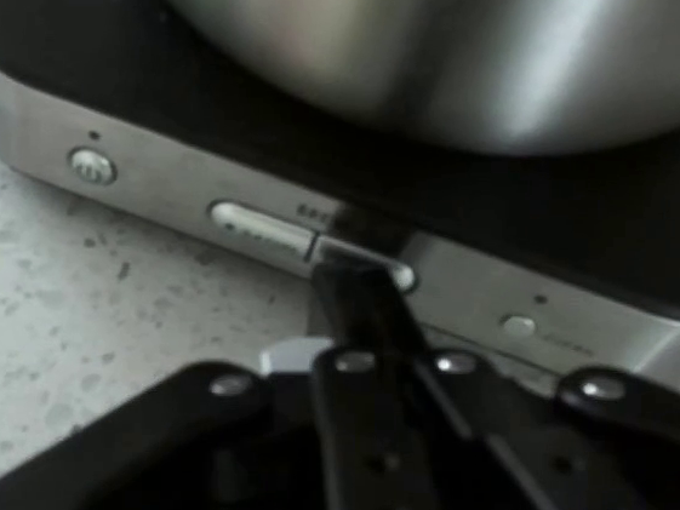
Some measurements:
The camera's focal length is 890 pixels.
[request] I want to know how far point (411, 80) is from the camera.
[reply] 16 cm
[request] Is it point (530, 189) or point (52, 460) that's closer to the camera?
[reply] point (52, 460)
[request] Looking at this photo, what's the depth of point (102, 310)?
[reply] 17 cm
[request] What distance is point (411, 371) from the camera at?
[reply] 13 cm
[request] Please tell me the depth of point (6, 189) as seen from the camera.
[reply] 18 cm
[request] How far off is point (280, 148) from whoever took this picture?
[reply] 16 cm
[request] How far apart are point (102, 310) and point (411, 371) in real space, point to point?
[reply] 7 cm
